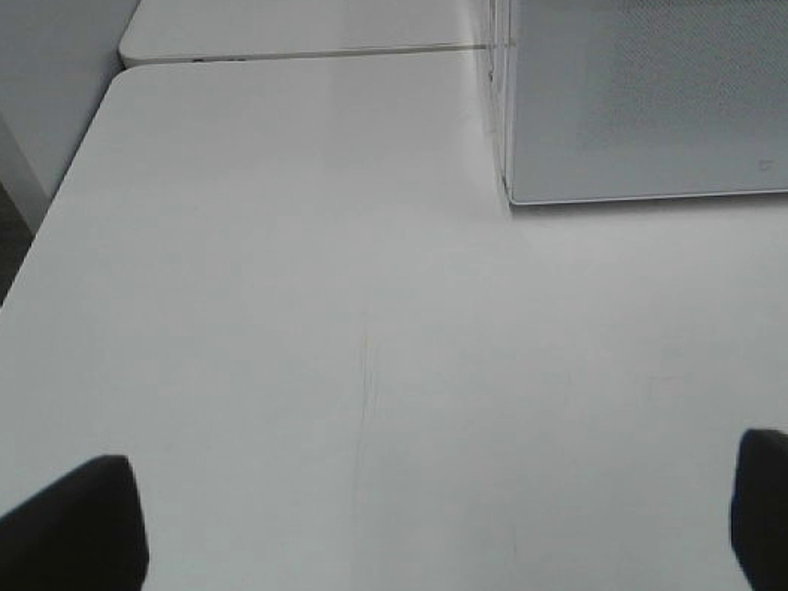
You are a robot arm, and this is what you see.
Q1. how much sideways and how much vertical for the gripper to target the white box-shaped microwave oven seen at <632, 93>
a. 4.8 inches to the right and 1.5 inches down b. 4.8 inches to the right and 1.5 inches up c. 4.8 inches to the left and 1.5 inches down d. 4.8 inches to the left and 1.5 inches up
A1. b

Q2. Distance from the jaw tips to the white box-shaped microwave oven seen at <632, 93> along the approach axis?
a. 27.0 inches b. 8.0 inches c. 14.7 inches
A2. c

